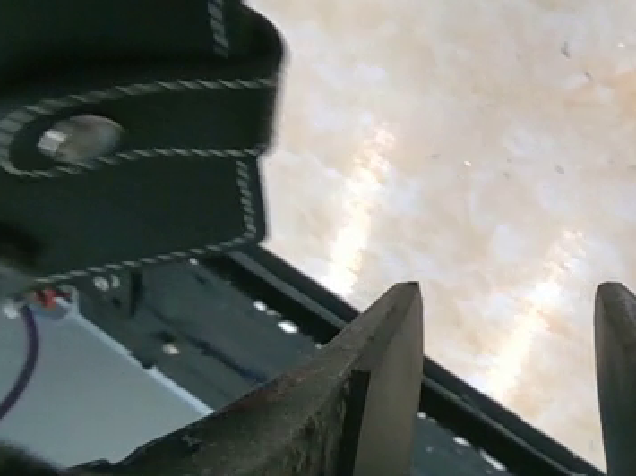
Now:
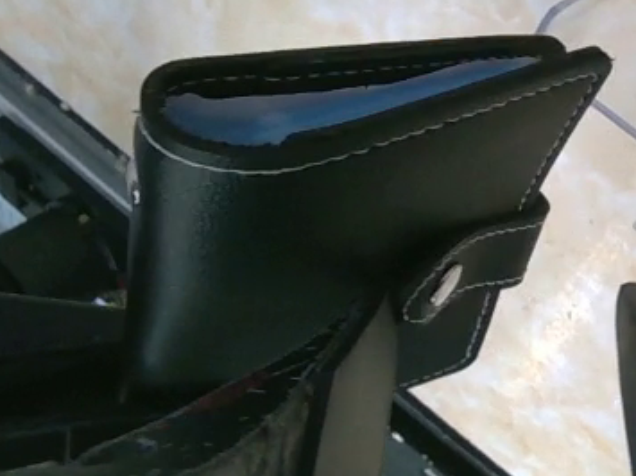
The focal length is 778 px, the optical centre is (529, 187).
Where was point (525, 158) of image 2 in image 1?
moved
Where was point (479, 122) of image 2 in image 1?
moved
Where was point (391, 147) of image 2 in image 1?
moved
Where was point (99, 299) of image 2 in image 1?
hidden
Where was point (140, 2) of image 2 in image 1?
out of view
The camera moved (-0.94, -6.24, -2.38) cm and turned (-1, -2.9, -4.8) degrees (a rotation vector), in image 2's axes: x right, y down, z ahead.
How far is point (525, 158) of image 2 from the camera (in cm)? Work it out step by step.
Match in image 1: it moved, so can't triangulate
Estimated depth ~ 12.8 cm
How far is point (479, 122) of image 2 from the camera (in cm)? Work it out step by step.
Match in image 1: it moved, so can't triangulate
Estimated depth ~ 11.4 cm
